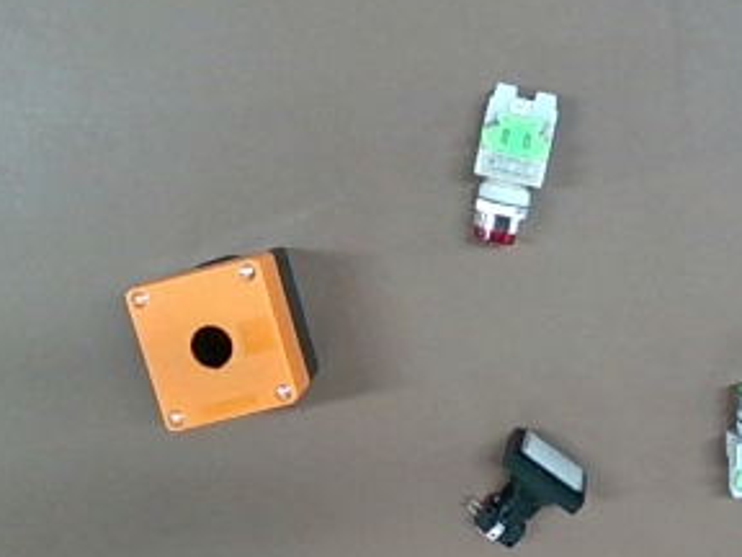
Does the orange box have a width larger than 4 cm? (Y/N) Y
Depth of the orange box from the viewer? 51.6 cm
